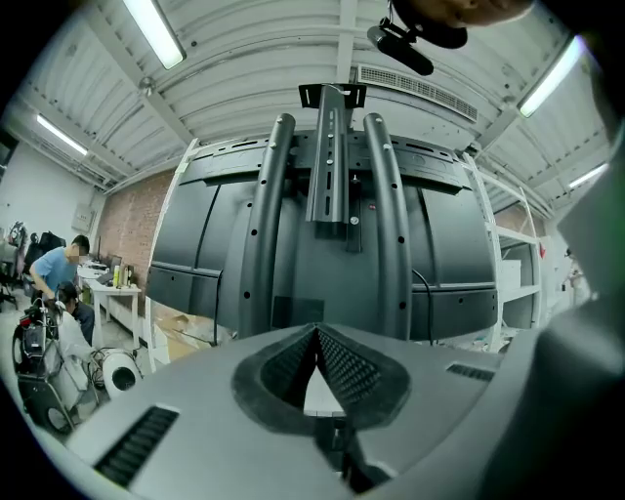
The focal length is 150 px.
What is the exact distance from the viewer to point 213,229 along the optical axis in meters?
0.359

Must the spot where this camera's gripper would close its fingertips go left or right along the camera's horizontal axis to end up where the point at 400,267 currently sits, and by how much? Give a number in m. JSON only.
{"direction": "right", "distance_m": 0.114}

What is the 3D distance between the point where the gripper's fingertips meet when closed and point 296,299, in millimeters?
163

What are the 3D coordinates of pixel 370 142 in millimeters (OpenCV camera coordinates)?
(117, -220, 245)

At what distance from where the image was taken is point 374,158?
0.235 m

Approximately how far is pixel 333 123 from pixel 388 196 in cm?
26.8

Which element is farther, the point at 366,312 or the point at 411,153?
the point at 411,153

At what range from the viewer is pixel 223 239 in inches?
13.63

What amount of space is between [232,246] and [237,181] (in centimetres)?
15.9

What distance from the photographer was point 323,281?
0.269 metres

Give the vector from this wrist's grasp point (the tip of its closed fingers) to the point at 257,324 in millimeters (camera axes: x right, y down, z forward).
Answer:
(-84, 48, 75)

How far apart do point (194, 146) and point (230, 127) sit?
1126 mm

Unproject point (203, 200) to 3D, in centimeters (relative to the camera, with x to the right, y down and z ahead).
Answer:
(-34.5, -16.2, 39.3)

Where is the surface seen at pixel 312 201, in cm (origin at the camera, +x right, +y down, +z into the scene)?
(0.1, -9.1, 26.0)

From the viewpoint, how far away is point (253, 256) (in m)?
0.201

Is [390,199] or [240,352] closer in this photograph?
[240,352]

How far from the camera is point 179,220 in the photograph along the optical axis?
1.278 feet

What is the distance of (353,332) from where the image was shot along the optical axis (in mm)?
94

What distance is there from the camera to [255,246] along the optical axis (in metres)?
0.204

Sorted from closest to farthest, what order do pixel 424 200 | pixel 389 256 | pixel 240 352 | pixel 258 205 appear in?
pixel 240 352, pixel 389 256, pixel 258 205, pixel 424 200

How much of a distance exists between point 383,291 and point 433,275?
7.73 inches

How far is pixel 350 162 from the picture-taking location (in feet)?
0.911

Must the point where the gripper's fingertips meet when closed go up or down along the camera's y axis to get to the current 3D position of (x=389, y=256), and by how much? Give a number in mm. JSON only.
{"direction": "up", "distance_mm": 47}

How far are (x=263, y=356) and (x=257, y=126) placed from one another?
217.8 centimetres

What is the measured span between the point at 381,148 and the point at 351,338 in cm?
30.1

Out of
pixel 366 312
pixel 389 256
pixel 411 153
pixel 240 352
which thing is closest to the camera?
pixel 240 352

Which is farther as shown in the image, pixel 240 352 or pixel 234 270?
pixel 234 270
